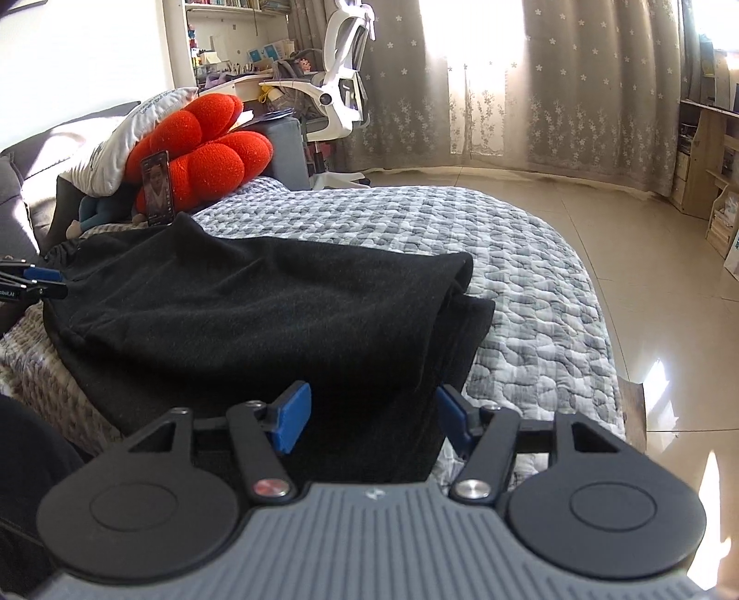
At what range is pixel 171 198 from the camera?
23.99 inches

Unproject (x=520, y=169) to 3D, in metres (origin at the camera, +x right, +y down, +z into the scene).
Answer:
(0.906, -0.842, 1.849)

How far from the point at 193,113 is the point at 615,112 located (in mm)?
2106

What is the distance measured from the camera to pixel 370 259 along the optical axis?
0.294 meters

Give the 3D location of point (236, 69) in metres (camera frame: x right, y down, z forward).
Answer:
(-0.800, -1.397, 1.560)

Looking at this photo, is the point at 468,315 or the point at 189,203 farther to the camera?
the point at 189,203

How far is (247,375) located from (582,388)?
8.92 inches

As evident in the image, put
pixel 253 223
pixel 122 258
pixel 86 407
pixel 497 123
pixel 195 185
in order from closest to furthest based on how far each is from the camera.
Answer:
1. pixel 86 407
2. pixel 122 258
3. pixel 253 223
4. pixel 195 185
5. pixel 497 123

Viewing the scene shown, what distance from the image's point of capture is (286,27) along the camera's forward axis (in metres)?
1.740

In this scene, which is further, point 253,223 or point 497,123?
point 497,123

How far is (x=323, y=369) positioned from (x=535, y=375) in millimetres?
144

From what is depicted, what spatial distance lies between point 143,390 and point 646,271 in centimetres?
143.7

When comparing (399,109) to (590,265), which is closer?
(590,265)

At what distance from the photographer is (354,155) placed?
2.104 m

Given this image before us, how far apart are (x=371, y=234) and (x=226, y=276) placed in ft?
0.566

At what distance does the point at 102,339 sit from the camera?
0.785 ft

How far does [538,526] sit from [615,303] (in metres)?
1.107

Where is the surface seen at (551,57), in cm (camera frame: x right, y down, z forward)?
(100.1, -139.1, 134.9)

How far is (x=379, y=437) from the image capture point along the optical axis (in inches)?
7.01

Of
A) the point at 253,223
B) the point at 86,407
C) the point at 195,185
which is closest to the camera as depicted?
the point at 86,407

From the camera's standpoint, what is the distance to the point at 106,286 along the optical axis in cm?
36.5

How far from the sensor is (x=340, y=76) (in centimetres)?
128.8

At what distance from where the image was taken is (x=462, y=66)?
157.5cm
